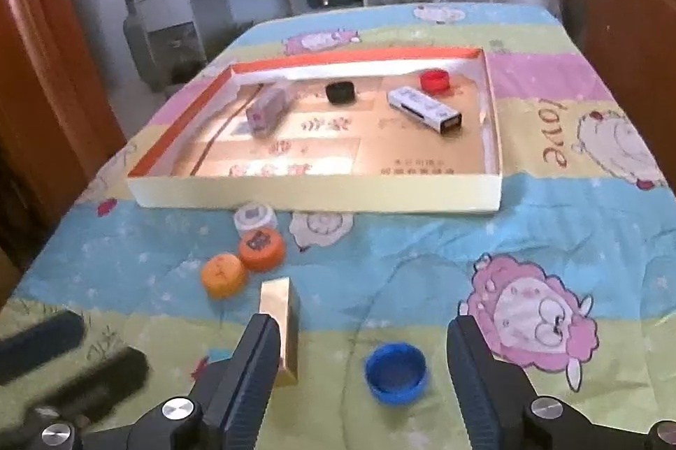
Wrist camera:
Quick one: in the image, is the white cap at pixel (254, 217) right of the blue cap at pixel (396, 374) or left of it? Left.
To get the white box at pixel (422, 109) onto the shallow tray at pixel (319, 193), is the required image direction down or up? Down.
to bring the shallow tray at pixel (319, 193) to the blue cap at pixel (396, 374), closer to camera or farther from camera? Closer.
Toward the white cap at pixel (254, 217): must the white box at pixel (422, 109) shift left or right in the frame? Left.
The gripper's maximum opening is 0.05 m. Is the blue cap at pixel (396, 374) too wide to go between the fingers? Yes or no? No.
To place the shallow tray at pixel (319, 193) at the white box at pixel (422, 109), which direction across the image would it travel, left or right? Right.
Compared with the white cap at pixel (254, 217), is the pink-white box at pixel (267, 109) down or up in the picture? Up.
Considering only the vertical axis of the image, is the white cap at pixel (254, 217) down or up from the black cap at pixel (340, 93)? Down.
